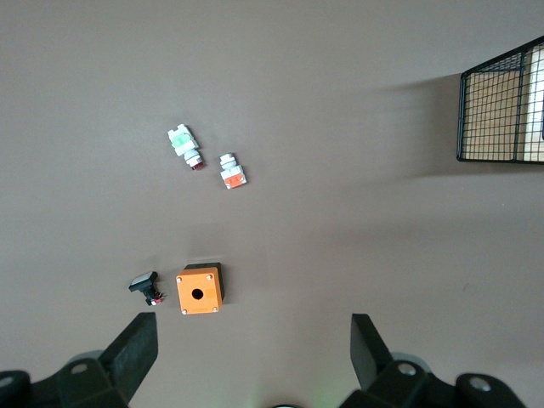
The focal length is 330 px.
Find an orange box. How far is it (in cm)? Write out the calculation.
Position in the image: (201, 292)
Endpoints: (177, 291), (222, 286)
Size in the image = √((222 - 177)² + (291 - 286)²) = 45 px
True size ≈ 8.3 cm
Depth = focal length × true size / size in the image = 330 × 8.3 / 45 = 60.9 cm
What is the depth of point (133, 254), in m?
0.668
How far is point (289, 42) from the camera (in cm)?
58.9
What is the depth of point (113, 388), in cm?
9.4
